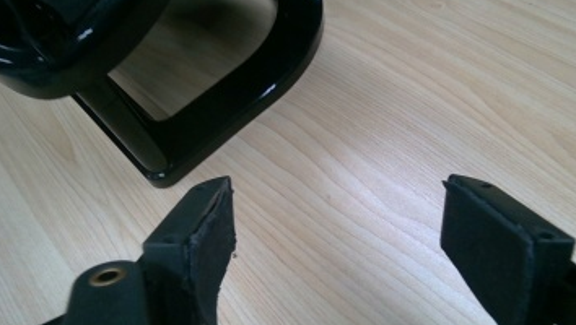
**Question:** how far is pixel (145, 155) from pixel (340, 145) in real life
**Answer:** 12.3 centimeters

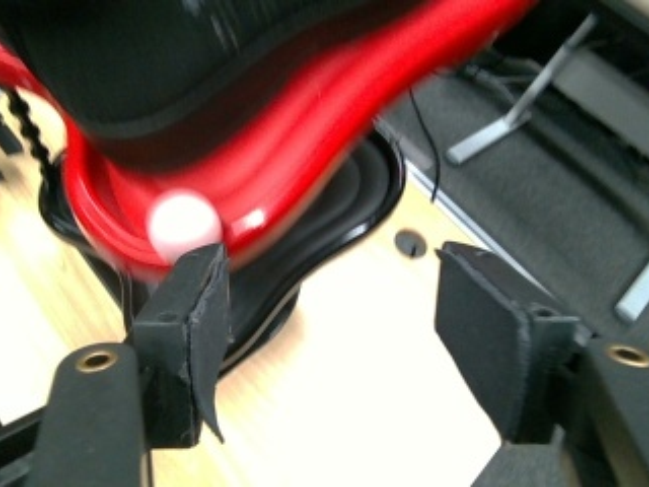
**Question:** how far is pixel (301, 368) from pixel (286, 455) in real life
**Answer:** 9.4 centimeters

